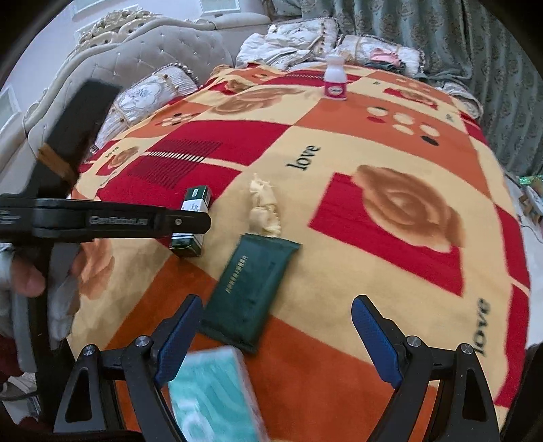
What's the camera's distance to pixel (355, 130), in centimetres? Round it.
It's 27 cm away.
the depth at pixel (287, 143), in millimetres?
Approximately 267 mm.
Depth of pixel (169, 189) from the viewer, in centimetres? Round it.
About 25 cm.
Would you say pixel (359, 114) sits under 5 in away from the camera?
No
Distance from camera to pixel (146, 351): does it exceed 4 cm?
Yes
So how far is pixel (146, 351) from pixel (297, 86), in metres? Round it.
Roughly 0.58 m.
